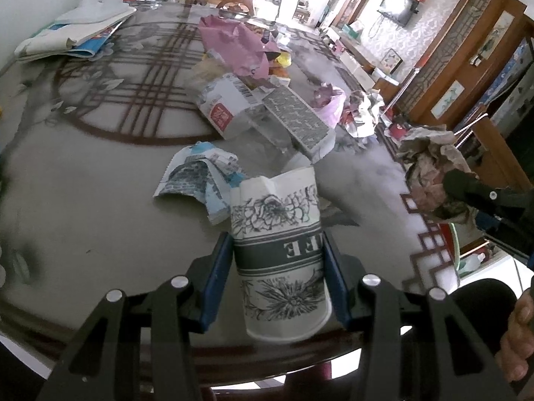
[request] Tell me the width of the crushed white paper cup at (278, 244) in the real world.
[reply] About 1.7 inches
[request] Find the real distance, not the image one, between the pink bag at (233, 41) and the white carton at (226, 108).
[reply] About 4.0 inches
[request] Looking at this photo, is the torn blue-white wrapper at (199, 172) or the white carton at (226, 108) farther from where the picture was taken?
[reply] The white carton
